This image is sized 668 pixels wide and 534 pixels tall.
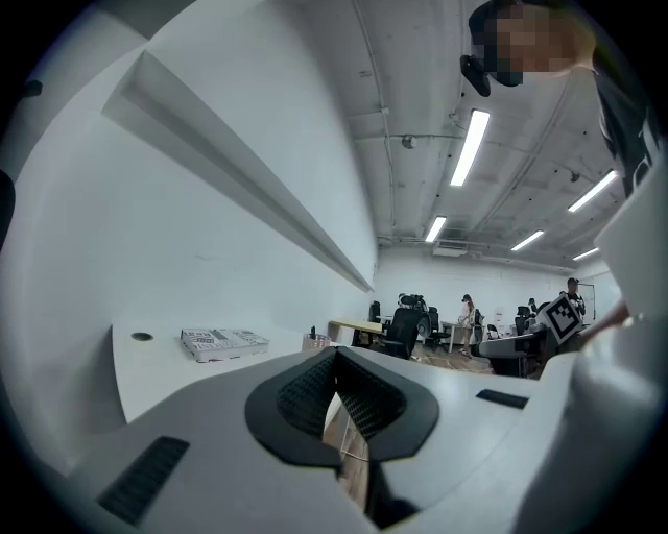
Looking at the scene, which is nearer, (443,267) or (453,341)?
(453,341)

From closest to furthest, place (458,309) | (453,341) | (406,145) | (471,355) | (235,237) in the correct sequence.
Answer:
(235,237) < (406,145) < (471,355) < (453,341) < (458,309)

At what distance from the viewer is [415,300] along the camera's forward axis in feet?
6.614

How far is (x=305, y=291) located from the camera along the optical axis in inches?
52.07

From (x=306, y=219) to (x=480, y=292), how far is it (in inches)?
237.83

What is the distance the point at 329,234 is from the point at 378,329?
1.296 metres

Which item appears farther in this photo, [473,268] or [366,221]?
[473,268]

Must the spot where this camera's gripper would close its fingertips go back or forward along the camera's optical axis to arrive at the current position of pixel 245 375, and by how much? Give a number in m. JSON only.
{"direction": "back", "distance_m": 0.047}

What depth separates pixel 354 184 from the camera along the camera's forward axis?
1969 mm

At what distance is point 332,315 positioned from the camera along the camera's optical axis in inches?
78.62

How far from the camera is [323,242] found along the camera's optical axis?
1.492m

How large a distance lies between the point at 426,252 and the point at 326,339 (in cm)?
554.2

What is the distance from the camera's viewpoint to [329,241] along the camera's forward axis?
1.440m

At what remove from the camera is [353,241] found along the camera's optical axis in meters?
2.094

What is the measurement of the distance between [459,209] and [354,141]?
314.2 cm

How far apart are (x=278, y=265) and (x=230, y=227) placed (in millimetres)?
399

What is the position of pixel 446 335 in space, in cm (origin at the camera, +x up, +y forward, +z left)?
(-195.6, 370.9, -315.8)

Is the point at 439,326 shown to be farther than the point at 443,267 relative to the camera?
No

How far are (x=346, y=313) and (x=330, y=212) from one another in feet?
6.047

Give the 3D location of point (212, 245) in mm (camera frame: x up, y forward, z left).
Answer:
(87, 559, 509)

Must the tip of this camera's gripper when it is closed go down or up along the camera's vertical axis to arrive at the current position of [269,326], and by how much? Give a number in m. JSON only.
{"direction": "down", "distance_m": 0.300}

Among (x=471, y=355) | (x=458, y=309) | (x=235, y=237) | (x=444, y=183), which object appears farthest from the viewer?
(x=458, y=309)

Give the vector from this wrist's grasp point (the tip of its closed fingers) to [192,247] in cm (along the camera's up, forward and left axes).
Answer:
(12.5, 36.9, 54.9)

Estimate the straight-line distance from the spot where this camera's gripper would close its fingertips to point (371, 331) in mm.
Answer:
1843

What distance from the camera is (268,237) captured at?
2.880ft

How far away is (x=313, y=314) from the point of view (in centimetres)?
149.0

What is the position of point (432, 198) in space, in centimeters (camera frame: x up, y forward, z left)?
(153.4, 306.1, -220.9)
